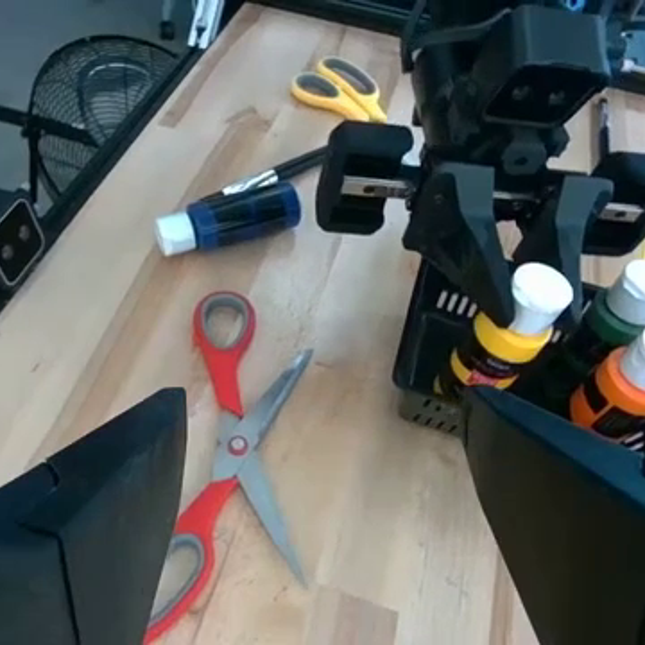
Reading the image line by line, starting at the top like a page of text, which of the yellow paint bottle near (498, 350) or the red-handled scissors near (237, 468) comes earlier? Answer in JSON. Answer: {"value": "the yellow paint bottle"}
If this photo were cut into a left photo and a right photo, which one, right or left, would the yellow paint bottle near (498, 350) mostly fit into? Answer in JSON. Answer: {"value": "right"}
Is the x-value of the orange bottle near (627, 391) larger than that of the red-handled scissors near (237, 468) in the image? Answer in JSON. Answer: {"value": "yes"}
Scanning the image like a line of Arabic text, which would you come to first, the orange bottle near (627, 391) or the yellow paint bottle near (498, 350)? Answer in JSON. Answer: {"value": "the orange bottle"}
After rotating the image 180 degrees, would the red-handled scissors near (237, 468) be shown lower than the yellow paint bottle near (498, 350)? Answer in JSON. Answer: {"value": "no"}
